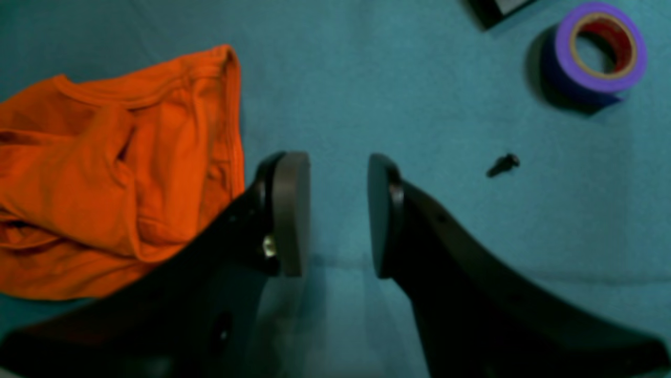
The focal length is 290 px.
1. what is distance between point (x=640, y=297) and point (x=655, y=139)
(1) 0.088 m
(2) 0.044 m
(1)
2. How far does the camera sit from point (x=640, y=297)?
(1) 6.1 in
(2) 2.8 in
(1)
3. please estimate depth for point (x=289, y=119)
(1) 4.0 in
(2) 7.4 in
(2)
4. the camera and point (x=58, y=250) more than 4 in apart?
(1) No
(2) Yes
(2)
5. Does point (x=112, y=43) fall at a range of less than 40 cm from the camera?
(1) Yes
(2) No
(1)
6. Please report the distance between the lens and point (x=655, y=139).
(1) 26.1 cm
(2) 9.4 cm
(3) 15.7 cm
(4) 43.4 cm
(3)
